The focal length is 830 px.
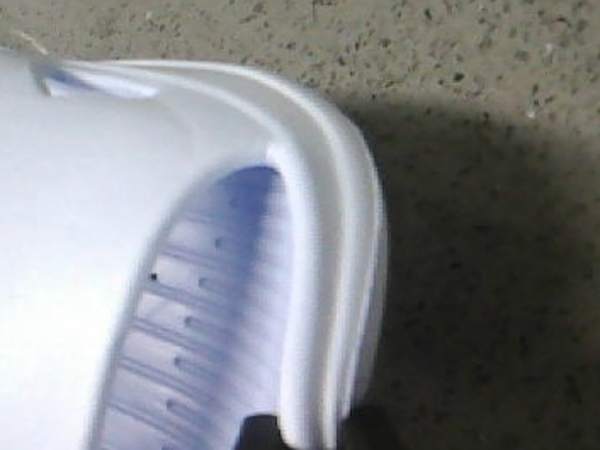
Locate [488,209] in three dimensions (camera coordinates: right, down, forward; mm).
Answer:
(45, -4, 197)

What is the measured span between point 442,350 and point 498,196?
1.53 inches

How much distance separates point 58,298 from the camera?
0.411 ft

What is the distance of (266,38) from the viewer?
0.903 feet

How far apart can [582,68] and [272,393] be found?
11.1cm

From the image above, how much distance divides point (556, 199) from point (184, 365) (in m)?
0.093

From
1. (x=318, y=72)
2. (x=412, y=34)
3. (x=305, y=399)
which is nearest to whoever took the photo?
(x=305, y=399)

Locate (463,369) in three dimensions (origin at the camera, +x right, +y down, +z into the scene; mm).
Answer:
(37, 33, 187)

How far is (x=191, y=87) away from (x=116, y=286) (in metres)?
0.042

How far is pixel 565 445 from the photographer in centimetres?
16.6

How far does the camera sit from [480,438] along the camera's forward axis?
0.586ft

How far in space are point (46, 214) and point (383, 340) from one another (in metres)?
0.099

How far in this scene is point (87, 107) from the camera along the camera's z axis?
0.145 m

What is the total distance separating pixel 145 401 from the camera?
146mm

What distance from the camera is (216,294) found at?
14.4cm

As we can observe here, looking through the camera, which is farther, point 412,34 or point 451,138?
point 412,34

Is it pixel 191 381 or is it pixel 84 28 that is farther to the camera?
pixel 84 28

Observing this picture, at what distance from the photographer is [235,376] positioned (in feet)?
0.463

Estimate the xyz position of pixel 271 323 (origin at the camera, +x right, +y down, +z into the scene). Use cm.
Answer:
(-0.5, 1.7, 13.9)

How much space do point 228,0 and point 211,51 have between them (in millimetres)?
20

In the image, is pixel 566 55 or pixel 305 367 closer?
pixel 305 367

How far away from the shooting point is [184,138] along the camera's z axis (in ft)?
0.445

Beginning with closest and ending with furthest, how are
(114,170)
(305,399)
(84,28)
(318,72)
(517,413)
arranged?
(305,399) < (114,170) < (517,413) < (318,72) < (84,28)
